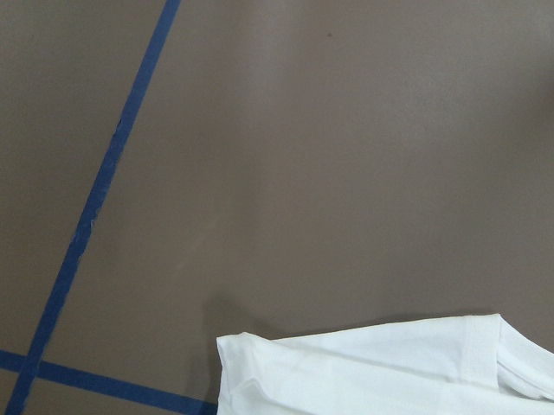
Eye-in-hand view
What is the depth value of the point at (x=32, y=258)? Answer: Approximately 9.7in.
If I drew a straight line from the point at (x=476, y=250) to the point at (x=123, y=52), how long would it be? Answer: Approximately 11.5in.
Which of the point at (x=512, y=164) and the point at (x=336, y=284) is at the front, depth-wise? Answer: The point at (x=336, y=284).
